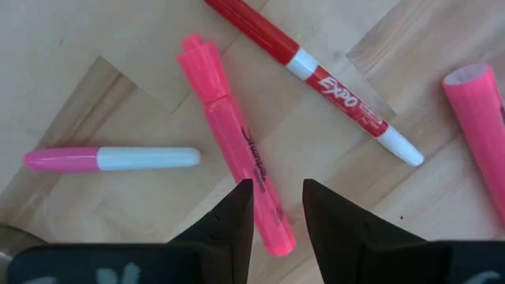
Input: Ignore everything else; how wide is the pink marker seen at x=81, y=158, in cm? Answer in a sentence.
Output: The pink marker seen at x=81, y=158 measures 1.2 centimeters across.
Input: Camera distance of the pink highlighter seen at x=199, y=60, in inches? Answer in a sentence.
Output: The camera is separated from the pink highlighter seen at x=199, y=60 by 4.4 inches.
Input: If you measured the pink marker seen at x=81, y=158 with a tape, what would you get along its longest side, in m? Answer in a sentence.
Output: The actual length of the pink marker seen at x=81, y=158 is close to 0.088 meters.
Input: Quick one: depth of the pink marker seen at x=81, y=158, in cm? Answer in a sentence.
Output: Measured from the camera, the pink marker seen at x=81, y=158 is 12.8 centimeters away.
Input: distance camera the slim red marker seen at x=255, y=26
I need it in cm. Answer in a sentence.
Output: In this image, the depth of the slim red marker seen at x=255, y=26 is roughly 11.1 centimeters.
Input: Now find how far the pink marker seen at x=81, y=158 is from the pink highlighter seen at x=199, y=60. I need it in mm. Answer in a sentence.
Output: Between the pink highlighter seen at x=199, y=60 and the pink marker seen at x=81, y=158, the distance is 79 millimeters.
